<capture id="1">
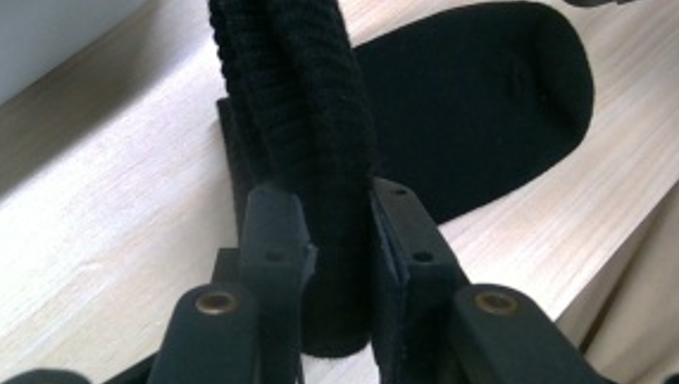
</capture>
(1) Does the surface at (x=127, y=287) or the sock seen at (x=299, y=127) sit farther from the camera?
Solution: the surface at (x=127, y=287)
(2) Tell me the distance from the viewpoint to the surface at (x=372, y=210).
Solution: 0.099 m
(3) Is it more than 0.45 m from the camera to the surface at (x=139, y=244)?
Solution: no
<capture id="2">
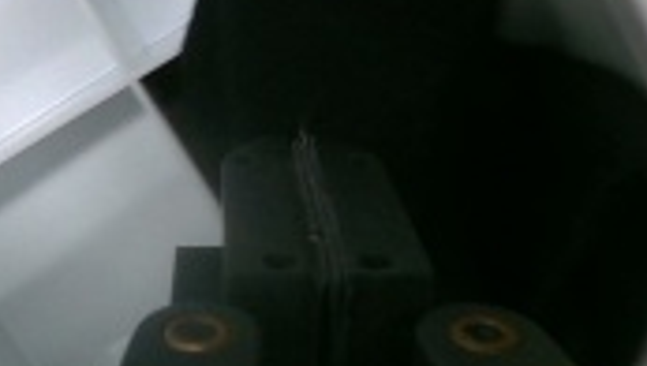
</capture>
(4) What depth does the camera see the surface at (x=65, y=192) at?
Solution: 0.172 m
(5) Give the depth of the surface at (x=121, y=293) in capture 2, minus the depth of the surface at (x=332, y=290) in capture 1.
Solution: 0.083 m
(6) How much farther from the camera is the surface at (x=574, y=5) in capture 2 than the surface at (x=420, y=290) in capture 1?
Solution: 0.044 m
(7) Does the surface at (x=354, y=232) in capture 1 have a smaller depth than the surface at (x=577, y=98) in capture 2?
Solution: yes
